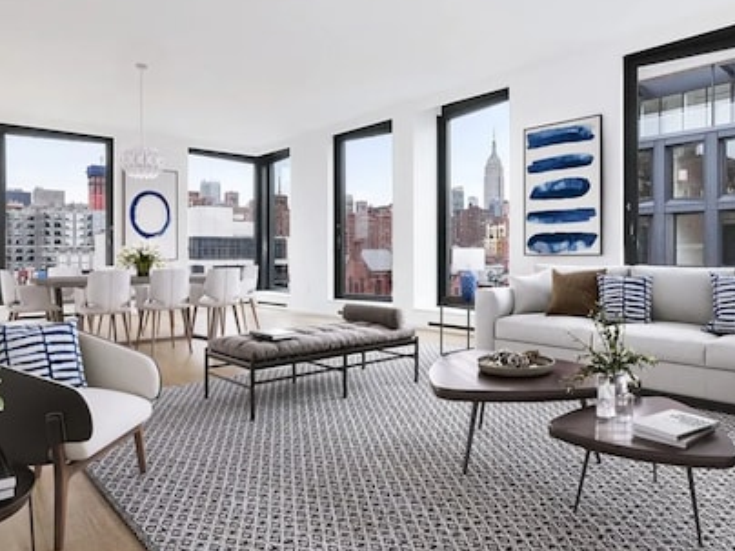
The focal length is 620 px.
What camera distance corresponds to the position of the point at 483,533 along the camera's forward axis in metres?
2.20

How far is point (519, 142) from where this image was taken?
6.21 metres

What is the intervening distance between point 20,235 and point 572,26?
7453 mm

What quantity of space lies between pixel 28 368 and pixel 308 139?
7254 millimetres

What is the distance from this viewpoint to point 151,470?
2906 millimetres

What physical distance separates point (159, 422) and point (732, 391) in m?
3.28

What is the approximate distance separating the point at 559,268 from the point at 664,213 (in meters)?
1.01

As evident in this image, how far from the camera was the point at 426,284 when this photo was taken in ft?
25.8

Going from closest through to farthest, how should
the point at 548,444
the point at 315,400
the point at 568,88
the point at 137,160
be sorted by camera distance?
the point at 548,444, the point at 315,400, the point at 568,88, the point at 137,160

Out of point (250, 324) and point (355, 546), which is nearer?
point (355, 546)

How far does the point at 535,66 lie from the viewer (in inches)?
236

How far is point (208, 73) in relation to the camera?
254 inches

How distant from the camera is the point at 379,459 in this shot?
9.74ft

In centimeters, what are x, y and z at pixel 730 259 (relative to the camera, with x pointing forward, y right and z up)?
(484, 294, 13)

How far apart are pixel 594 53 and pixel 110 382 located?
4868 millimetres

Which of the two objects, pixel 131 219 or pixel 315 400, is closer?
pixel 315 400

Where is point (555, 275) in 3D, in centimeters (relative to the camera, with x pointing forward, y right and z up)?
(500, 154, 0)

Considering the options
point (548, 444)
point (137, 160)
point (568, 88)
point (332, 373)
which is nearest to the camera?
point (548, 444)

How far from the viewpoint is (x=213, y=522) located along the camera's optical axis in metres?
2.35

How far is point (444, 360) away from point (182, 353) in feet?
11.2

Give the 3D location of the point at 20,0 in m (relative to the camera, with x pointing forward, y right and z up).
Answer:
(4.53, -2.48, 1.98)

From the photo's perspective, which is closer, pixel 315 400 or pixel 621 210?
pixel 315 400

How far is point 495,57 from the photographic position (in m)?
5.82
